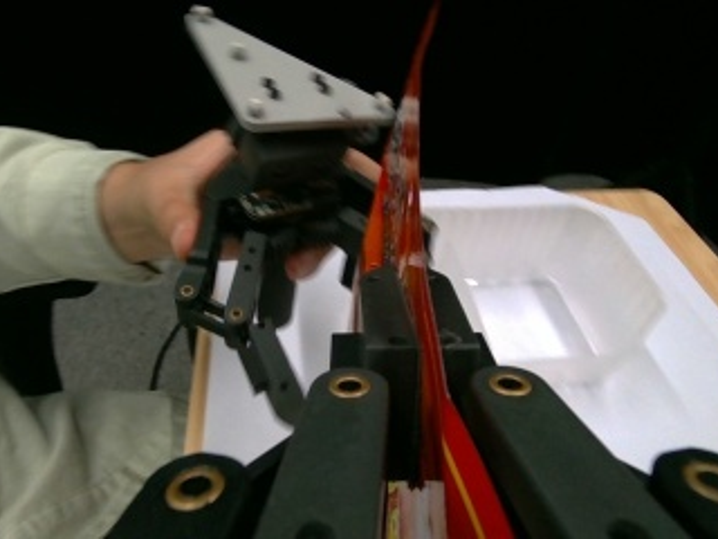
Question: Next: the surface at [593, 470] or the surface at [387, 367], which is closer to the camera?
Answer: the surface at [593, 470]

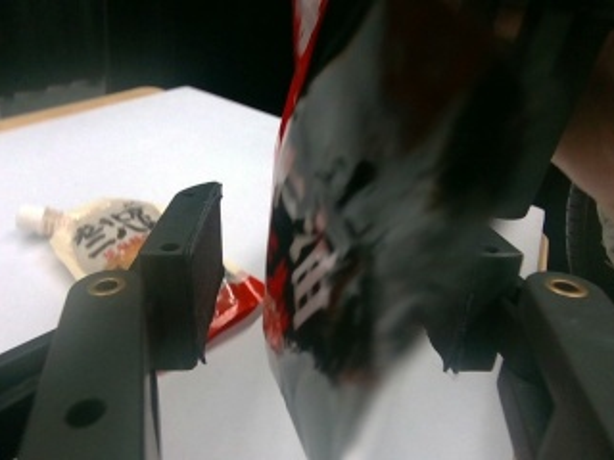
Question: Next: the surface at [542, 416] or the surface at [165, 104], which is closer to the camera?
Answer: the surface at [542, 416]

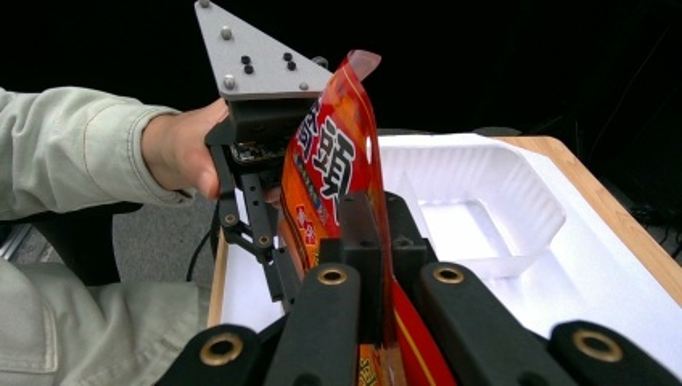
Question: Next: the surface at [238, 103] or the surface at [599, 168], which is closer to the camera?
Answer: the surface at [238, 103]

